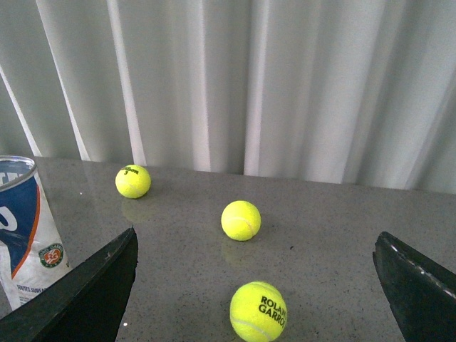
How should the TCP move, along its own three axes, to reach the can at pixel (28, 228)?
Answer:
left 17.8 cm, down 9.0 cm, forward 10.8 cm
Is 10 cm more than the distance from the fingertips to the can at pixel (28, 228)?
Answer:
no
